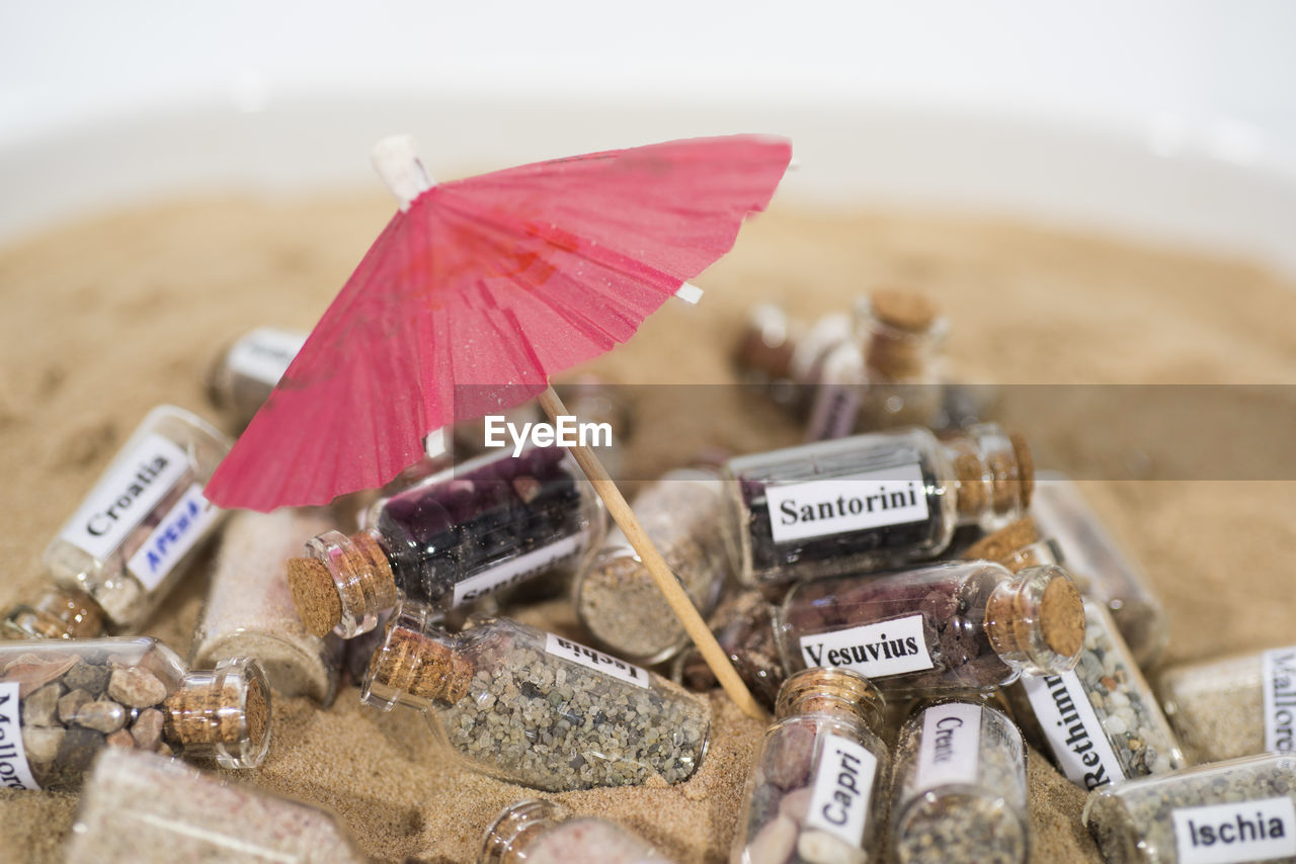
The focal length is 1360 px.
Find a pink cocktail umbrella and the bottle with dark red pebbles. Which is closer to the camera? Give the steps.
Pink cocktail umbrella: at (496, 318), depth ~ 15.0 cm
Bottle with dark red pebbles: at (935, 626), depth ~ 17.1 cm
Compare the depths: 15.0 < 17.1
Answer: pink cocktail umbrella
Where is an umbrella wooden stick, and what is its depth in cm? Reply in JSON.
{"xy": [657, 569], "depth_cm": 17.2}
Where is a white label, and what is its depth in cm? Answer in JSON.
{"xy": [846, 503], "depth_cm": 18.2}
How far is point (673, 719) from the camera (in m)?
0.174
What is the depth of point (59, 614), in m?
0.183
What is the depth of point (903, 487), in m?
0.183
